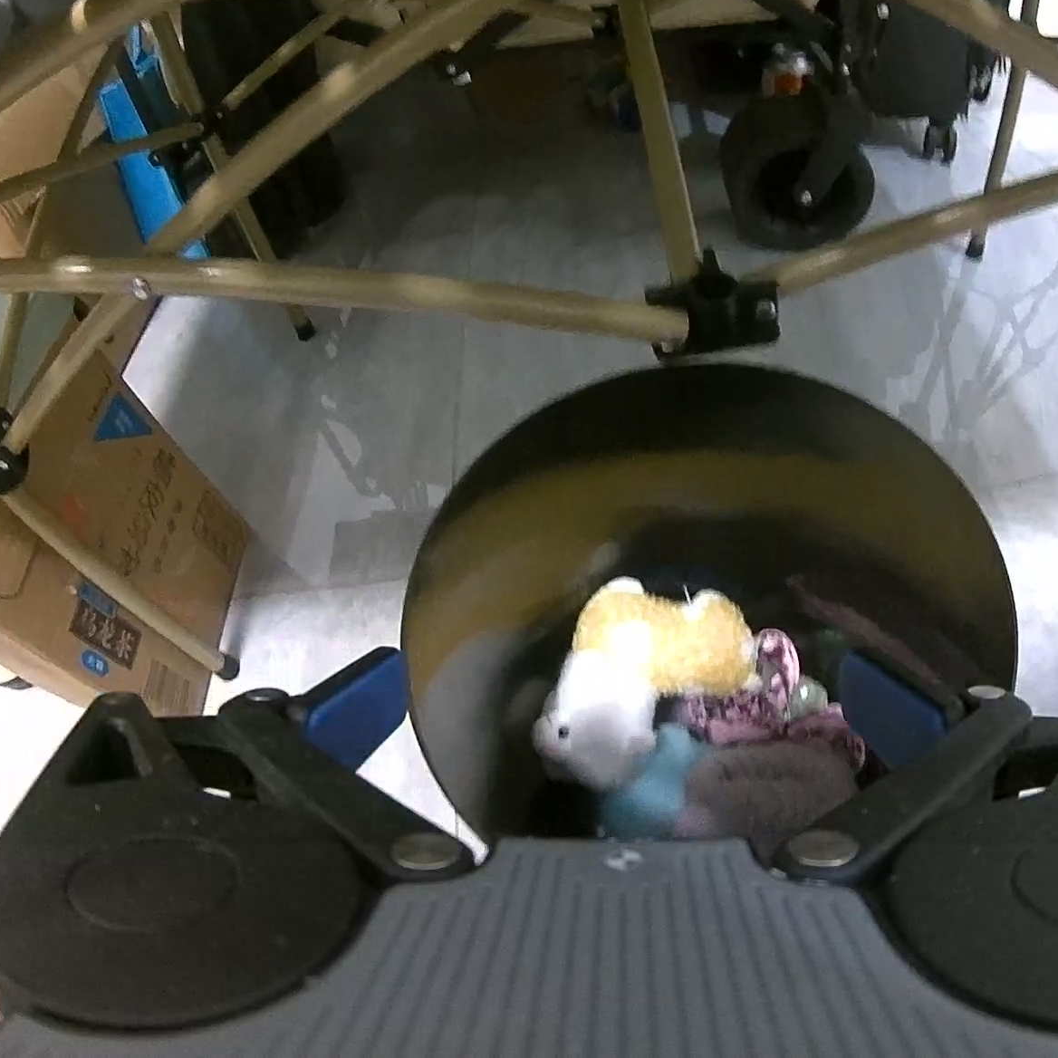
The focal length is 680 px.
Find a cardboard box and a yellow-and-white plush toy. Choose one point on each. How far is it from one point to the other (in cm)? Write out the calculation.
Cardboard box: at (105, 466), depth ≈ 39.3 cm
Yellow-and-white plush toy: at (639, 647), depth ≈ 36.4 cm
Gap in the image plane ≈ 40.7 cm
Depth gap = 39.3 - 36.4 = 2.9 cm
Distance = √(gap in the image plane² + depth gap²) = √(40.7² + 2.9²) = 40.8 cm
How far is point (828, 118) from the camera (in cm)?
59.2
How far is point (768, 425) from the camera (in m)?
0.297
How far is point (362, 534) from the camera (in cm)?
58.4
